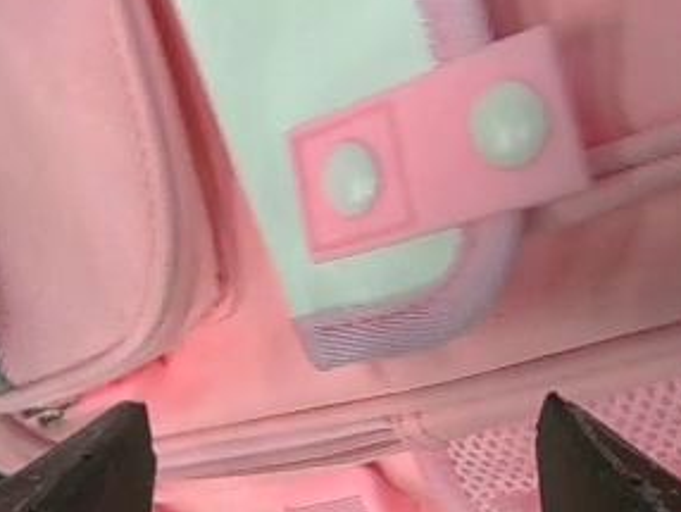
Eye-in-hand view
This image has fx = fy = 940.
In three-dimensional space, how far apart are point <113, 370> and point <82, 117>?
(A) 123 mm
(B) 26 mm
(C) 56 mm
C
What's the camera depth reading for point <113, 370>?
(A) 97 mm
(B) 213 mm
B
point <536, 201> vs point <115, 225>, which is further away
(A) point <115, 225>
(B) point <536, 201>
A
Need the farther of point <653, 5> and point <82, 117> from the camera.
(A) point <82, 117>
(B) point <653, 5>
A
